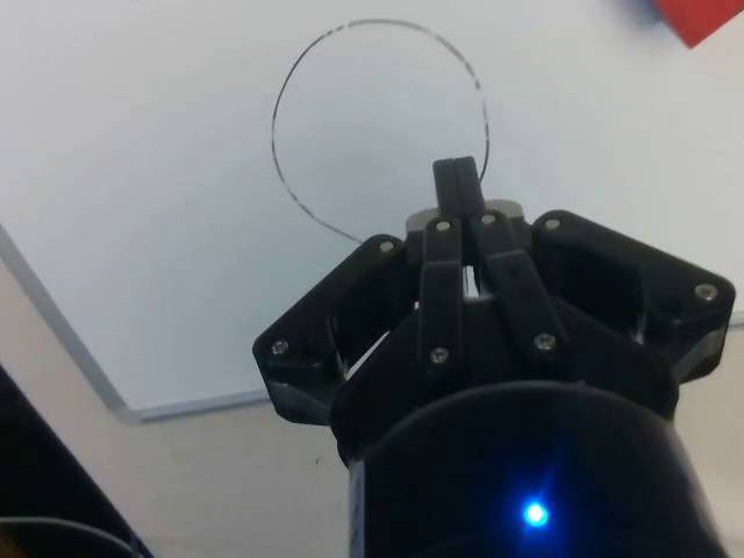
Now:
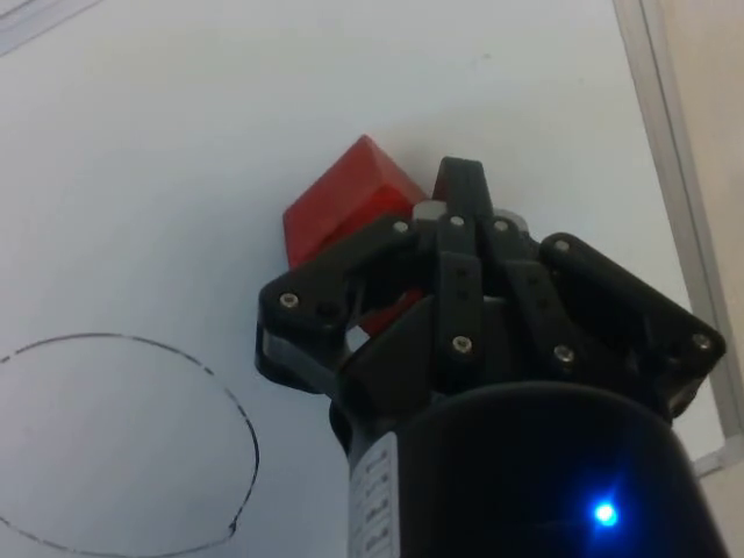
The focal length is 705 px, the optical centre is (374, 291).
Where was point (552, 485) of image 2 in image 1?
on the gripper
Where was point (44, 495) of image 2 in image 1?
[318, 161]
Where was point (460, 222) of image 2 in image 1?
moved
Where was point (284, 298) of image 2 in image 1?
moved
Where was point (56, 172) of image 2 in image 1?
out of view
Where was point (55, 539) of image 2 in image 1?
[309, 203]
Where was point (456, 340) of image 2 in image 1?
moved
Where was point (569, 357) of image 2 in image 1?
moved
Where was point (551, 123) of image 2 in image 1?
out of view
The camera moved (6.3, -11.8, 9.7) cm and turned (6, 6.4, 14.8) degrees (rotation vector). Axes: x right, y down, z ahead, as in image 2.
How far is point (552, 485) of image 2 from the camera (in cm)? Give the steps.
Match in image 1: it moves with the camera, so can't triangulate
Estimated depth ≈ 10.6 cm
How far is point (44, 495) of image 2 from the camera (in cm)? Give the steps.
Match in image 1: (318, 161)
Lens distortion: small
With the camera's turn undone = (318, 161) rotated by (-6, -6.4, -14.8) degrees = (217, 263)
Shift in y = 263 - 495 = -232 px
Pixels from centre = 263 - 291 = -28 px
Depth = (focal length × move down - pixels from centre × move ahead) / shift = (705 × (-11.8) - (-28) × 9.7) / (-232) = (-8319 - (-271.6)) / (-232) = -8047.4 / (-232) = 34.7 cm
